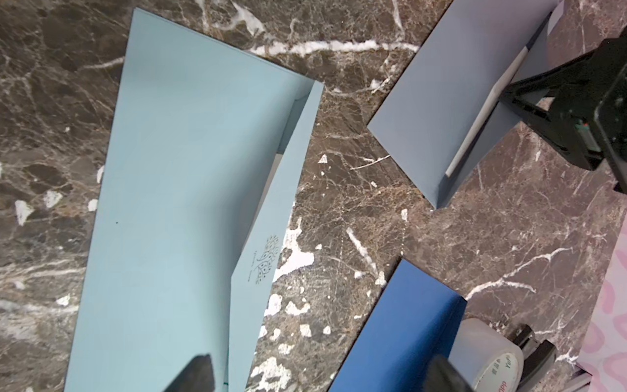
### The letter paper at pixel (486, 112) from the light blue envelope at pixel (184, 210), distance (centimetres)? No need to be exact.
27

### For this image, determine the depth of the spot at (196, 91). In centimetres, please. No need to be exact.
18

### Work out how far the letter paper at pixel (486, 112) is from the camera's viewpoint. In centimetres, please. No need to be exact.
30

### Check whether the distance from the camera to the spot at (207, 311) is below 35 cm.
yes

